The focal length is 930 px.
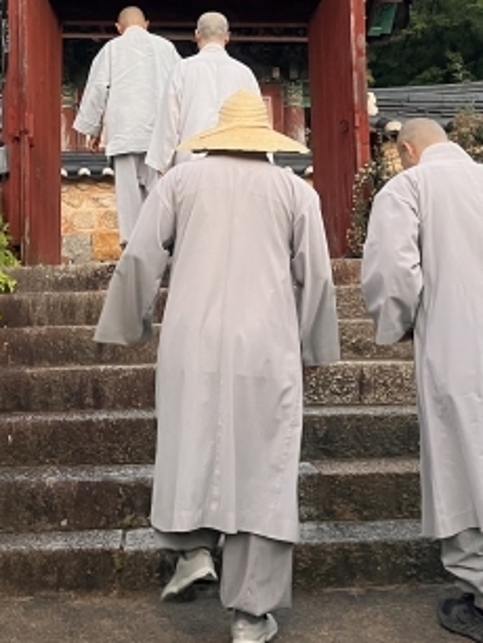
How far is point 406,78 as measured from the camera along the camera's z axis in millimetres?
23584

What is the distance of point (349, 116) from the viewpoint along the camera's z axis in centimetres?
657

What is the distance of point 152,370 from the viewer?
427 cm

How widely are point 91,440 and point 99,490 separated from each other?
1.33 feet

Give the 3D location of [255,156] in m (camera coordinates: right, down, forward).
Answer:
(0.05, -0.56, 3.14)

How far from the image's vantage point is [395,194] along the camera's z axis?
314 cm

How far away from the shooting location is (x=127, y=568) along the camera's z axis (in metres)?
3.39

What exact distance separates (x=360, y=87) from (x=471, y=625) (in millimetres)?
4300

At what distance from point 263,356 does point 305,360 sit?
1.22ft

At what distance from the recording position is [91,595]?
3371 mm

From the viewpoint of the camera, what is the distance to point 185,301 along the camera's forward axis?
2.98 meters

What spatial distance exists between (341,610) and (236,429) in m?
0.78

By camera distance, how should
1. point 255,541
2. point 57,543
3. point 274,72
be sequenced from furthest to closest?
point 274,72 → point 57,543 → point 255,541

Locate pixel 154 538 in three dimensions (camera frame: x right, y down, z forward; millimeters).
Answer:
(-317, 771, 3482)

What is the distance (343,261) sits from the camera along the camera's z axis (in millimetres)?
5466

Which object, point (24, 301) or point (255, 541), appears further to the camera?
point (24, 301)

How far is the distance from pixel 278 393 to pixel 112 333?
615 millimetres

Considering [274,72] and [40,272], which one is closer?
[40,272]

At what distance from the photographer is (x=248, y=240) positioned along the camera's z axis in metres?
3.02

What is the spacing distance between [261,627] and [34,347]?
2.11 m

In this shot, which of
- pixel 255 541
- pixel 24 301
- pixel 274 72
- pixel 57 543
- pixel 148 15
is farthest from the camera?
pixel 274 72

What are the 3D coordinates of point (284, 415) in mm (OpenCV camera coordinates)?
(131, 281, 2949)
